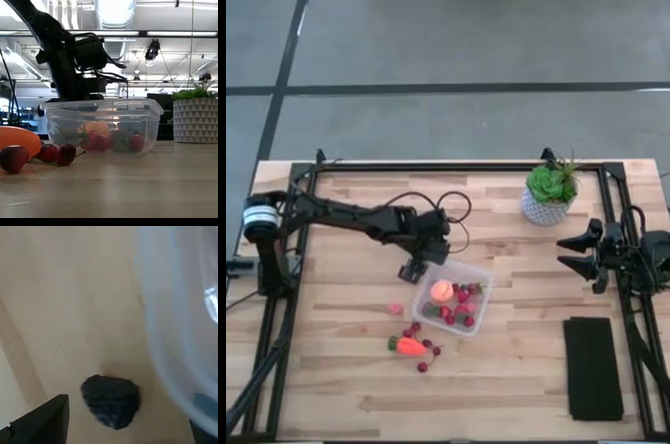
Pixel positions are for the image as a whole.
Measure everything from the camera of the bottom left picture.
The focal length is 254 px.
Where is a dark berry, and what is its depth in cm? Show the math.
Position in the image: (111, 400)
Edges: (81, 385), (136, 412)
Apparent size = sqrt((136 - 81)^2 + (412 - 385)^2) = 61 px
Actual size ≈ 2.9 cm
Distance = focal length * actual size / apparent size = 254 * 2.9 / 61 = 12.1 cm
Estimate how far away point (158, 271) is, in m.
0.121
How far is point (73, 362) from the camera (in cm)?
13.4
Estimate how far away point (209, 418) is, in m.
0.089
